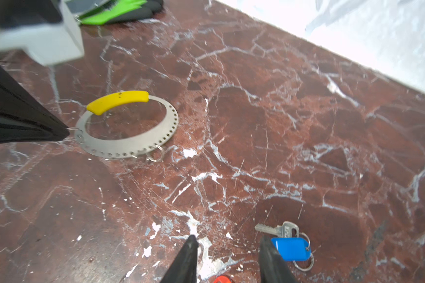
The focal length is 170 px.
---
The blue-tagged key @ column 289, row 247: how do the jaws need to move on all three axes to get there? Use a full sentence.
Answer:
For the jaws to reach the blue-tagged key @ column 289, row 247, they need to travel 0.075 m to the right, 0.094 m down and 0.059 m forward.
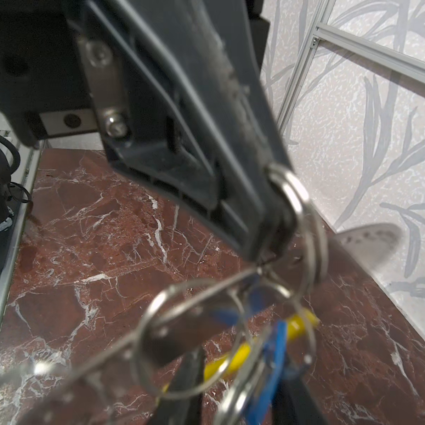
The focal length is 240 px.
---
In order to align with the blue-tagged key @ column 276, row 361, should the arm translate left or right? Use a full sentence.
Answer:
The blue-tagged key @ column 276, row 361 is positioned to the gripper's right.
